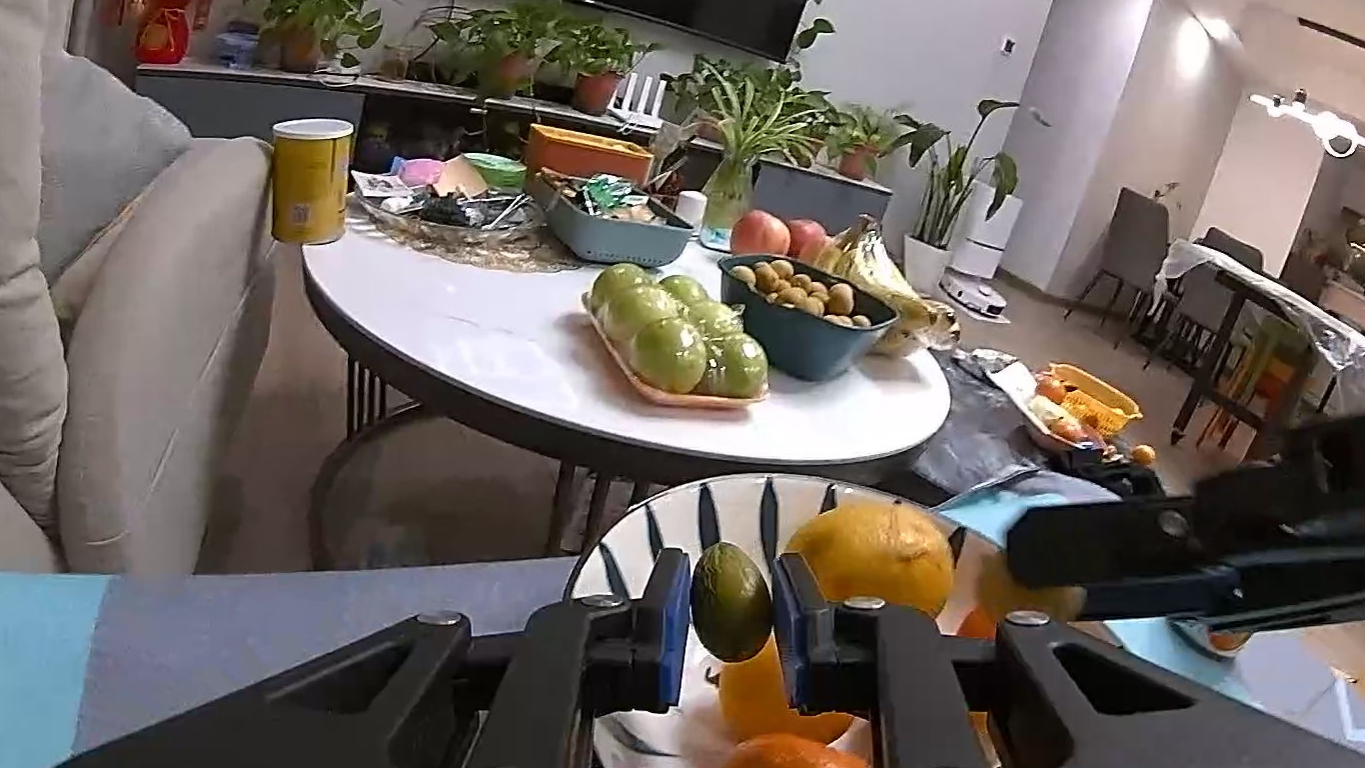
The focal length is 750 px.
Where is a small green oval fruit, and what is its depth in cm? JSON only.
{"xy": [729, 601], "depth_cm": 14.6}
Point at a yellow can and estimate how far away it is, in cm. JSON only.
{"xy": [310, 181], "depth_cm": 64.2}
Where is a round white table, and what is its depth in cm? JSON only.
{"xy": [485, 326], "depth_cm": 63.1}
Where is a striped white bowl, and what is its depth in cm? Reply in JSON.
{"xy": [714, 516], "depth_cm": 23.0}
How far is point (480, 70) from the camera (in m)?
2.014
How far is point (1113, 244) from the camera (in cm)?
402.4
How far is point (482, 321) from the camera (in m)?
0.640
